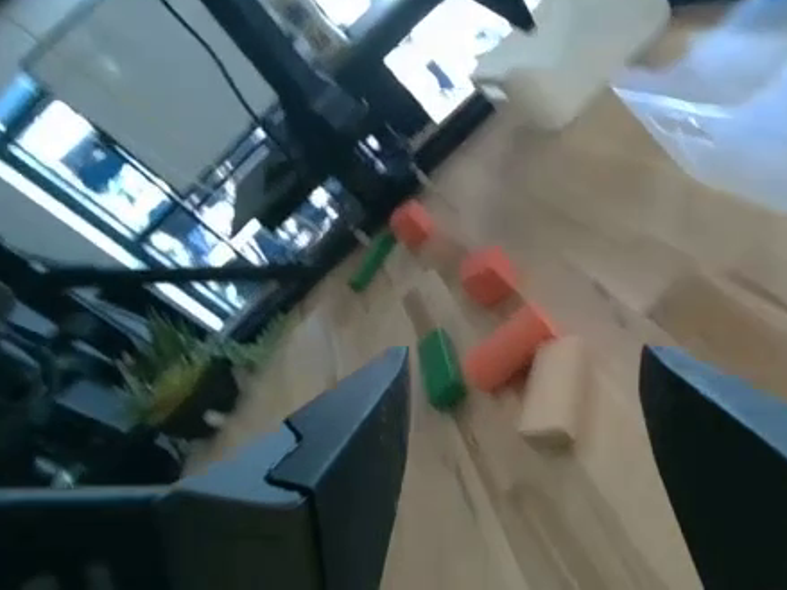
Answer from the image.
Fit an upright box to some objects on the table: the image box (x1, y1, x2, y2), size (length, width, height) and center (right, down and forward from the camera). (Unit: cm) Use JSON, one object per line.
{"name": "tan wooden block", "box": [518, 335, 590, 448], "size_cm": [6.2, 3.2, 1.6], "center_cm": [9.4, 5.5, 32.6]}

